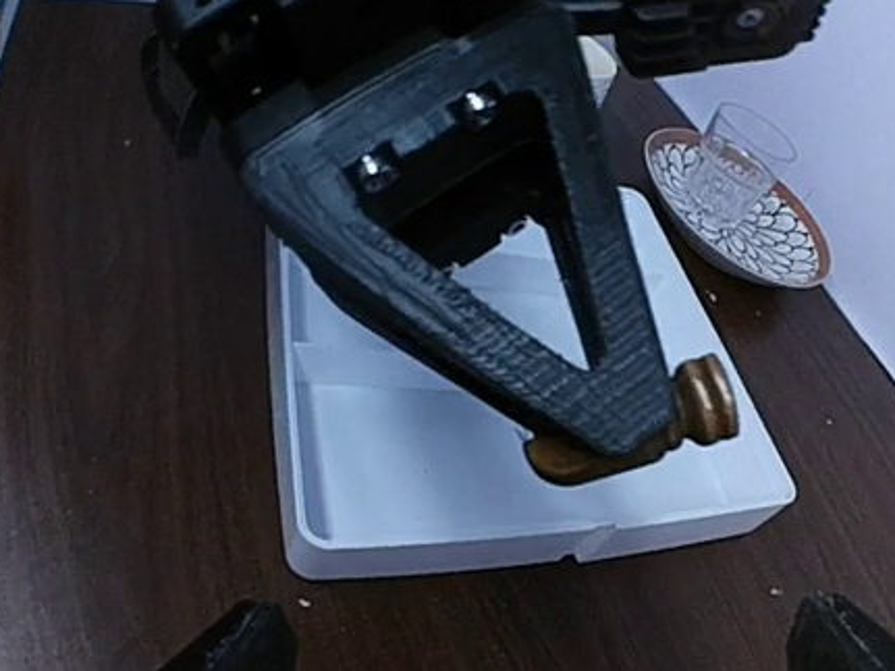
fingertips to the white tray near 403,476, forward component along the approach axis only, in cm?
19.7 centimeters forward.

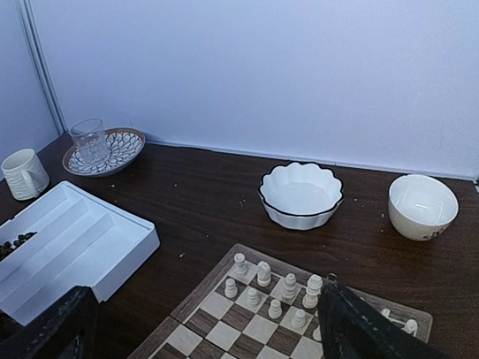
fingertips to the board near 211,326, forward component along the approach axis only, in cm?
12.9 centimeters forward.

